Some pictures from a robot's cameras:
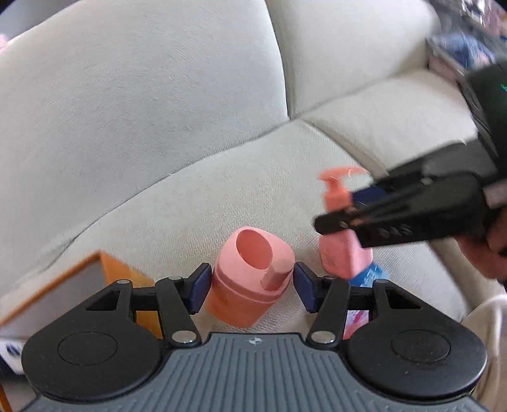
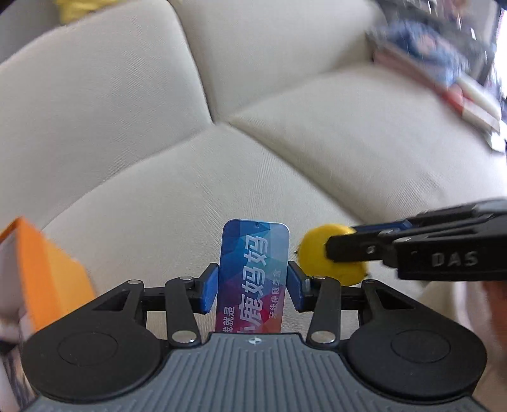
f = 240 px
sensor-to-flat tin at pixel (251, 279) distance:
13cm.
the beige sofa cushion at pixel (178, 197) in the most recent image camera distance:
30cm.
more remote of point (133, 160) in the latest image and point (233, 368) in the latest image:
Point (133, 160) in the latest image.
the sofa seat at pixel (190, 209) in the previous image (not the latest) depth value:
26cm.
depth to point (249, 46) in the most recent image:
36cm.
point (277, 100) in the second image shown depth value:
43cm.
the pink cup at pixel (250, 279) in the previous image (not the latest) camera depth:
12cm.
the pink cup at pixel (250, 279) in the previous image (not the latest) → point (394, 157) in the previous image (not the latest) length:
28cm.
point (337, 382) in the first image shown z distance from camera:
4cm.
